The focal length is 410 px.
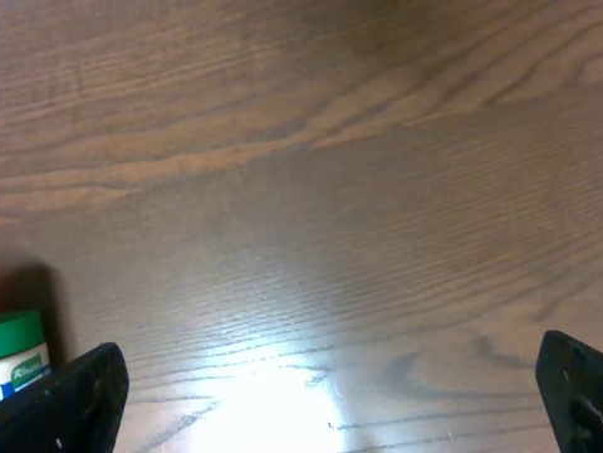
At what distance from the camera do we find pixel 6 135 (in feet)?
1.117

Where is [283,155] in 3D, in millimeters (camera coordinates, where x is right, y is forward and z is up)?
(-14, 328, 57)

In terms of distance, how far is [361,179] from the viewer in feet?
1.067

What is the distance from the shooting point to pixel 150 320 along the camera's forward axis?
1.119 feet

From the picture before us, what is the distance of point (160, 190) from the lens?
335 mm

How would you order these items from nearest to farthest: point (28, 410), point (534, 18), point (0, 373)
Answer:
point (28, 410), point (0, 373), point (534, 18)

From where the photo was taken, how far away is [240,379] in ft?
1.113

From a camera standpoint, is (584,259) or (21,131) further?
(21,131)

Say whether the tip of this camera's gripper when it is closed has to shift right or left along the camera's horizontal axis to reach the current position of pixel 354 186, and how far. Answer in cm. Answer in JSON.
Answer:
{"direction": "right", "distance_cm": 3.8}

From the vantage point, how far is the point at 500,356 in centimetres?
32.5

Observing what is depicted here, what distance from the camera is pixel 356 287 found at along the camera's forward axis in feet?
1.082

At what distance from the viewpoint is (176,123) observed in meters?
0.332

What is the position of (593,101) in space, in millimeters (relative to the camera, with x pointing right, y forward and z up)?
(234, 312, 100)

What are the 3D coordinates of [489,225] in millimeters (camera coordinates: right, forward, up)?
(152, 321, 0)

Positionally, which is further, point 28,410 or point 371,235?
point 371,235

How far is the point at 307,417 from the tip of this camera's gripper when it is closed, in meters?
0.273

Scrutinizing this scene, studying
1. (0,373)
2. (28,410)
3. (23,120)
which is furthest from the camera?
(23,120)

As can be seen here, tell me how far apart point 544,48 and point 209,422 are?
16.08 inches

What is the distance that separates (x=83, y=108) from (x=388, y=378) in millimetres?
331

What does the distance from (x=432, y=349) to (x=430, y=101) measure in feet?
0.658

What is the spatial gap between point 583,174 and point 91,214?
40.0 cm

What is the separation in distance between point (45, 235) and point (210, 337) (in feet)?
0.519

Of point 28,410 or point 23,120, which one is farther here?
point 23,120

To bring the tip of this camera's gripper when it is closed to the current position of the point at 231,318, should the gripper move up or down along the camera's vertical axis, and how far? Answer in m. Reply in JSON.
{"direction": "down", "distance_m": 0.041}

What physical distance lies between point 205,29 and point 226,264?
18.9 centimetres

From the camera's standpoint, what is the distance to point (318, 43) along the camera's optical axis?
12.68 inches

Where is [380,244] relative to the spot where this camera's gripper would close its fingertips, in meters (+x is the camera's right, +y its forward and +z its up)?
(0.059, 0.232, 0.020)
